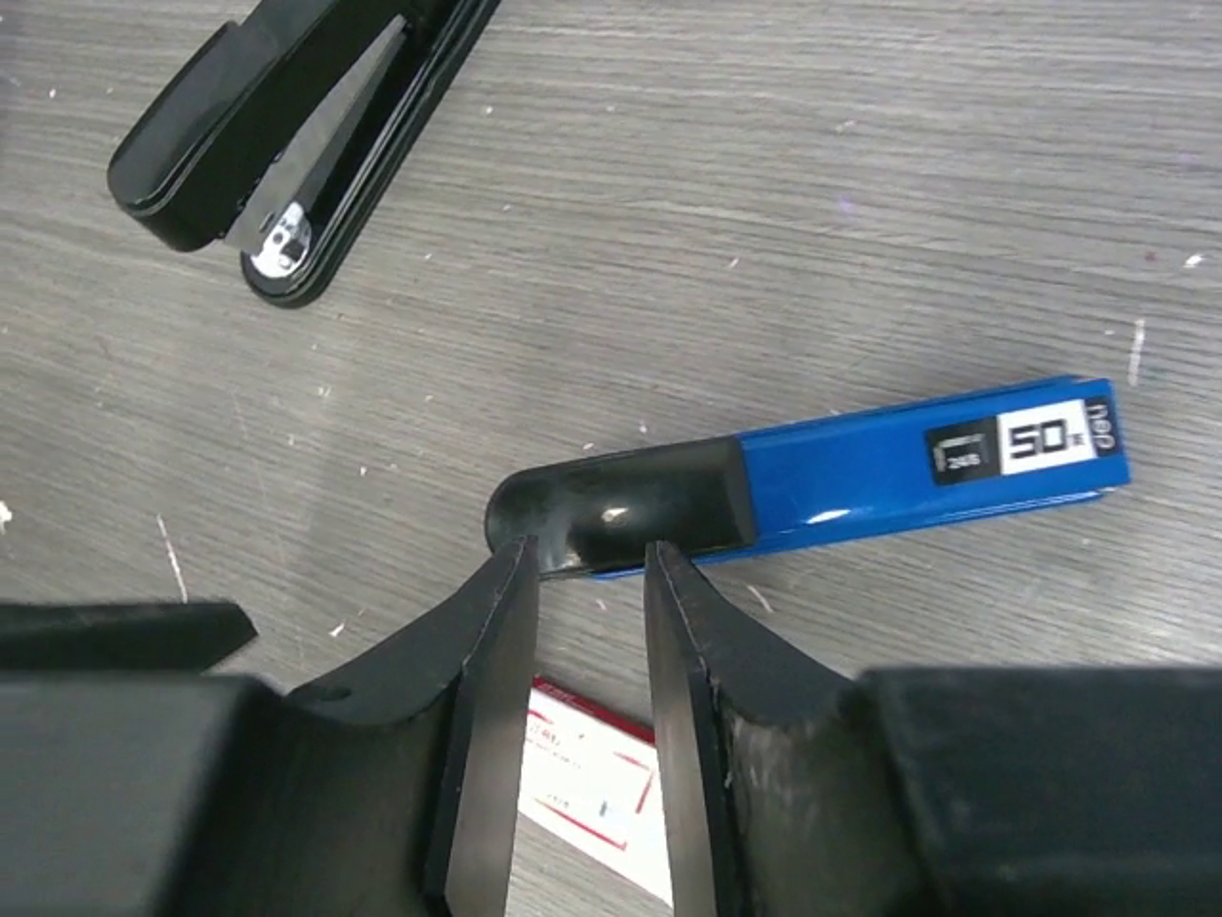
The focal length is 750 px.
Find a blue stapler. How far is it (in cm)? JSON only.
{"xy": [1037, 444], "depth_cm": 16.0}
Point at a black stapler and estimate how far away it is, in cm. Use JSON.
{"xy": [260, 153], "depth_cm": 22.4}
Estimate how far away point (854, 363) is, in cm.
20.9
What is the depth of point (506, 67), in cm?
25.1
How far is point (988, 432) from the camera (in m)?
0.16
